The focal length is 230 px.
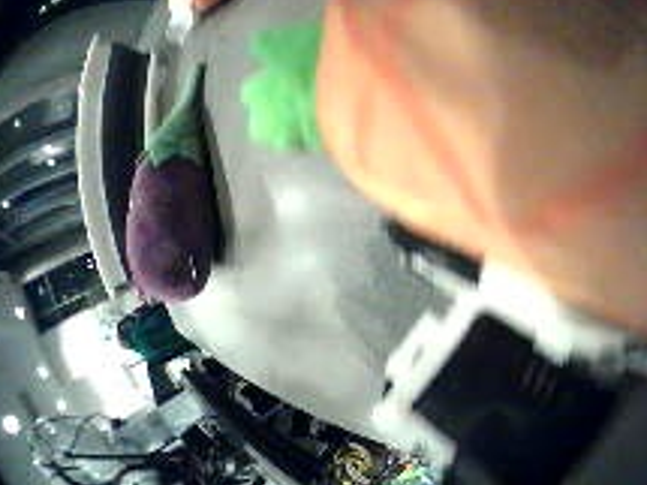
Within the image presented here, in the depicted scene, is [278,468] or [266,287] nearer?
[266,287]

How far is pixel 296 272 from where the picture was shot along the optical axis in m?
0.147

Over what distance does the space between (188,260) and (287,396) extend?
0.176m

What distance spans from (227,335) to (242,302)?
10.8cm

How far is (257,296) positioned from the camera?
192 millimetres

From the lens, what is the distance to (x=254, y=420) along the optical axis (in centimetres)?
32.6

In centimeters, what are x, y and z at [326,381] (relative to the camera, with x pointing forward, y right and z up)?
(16.0, 0.0, -10.8)

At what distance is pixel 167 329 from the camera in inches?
77.80

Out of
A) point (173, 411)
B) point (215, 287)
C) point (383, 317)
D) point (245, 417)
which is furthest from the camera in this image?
point (173, 411)

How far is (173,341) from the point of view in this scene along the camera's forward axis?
196.9 cm

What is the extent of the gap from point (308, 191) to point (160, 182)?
0.396ft

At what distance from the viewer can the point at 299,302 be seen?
0.154 m

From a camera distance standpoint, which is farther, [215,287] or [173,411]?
[173,411]

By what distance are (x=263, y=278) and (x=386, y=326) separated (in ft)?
0.346

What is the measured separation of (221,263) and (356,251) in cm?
16.7

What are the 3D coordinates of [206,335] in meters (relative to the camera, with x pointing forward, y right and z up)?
(0.371, -0.216, -0.161)

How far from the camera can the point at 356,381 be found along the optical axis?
0.137m

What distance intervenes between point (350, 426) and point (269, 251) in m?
0.165

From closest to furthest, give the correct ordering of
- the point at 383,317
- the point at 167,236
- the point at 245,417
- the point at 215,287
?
the point at 383,317, the point at 167,236, the point at 215,287, the point at 245,417

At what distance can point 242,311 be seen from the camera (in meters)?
0.224

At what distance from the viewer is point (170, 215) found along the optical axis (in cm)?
15.6

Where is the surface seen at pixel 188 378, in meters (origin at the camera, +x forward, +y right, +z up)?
(0.530, -0.397, -0.365)
